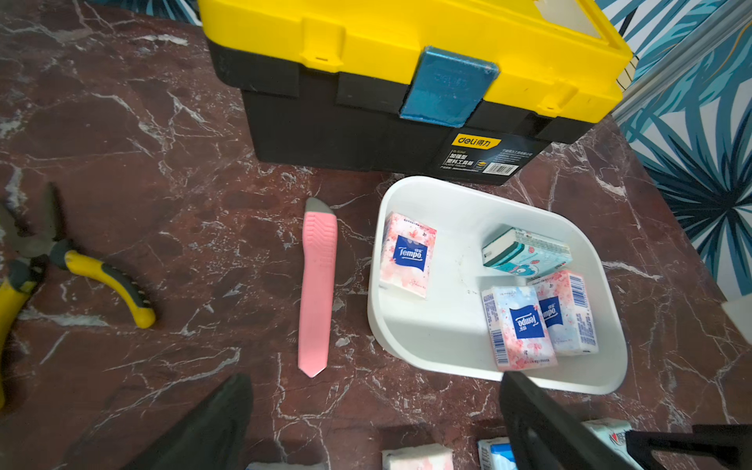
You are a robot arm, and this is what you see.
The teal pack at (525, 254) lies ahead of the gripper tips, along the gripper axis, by 18 cm.
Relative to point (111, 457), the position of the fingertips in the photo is higher.
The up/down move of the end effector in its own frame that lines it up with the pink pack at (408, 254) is 5 cm down.
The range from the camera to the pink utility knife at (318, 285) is 24 cm.
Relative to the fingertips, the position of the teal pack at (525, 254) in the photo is higher.
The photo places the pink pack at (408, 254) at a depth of 26 cm.
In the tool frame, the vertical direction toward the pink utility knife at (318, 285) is down.
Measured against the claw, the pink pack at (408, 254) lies right.
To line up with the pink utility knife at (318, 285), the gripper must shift left.
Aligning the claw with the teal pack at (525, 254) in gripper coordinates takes 16 cm to the right and 6 cm down.
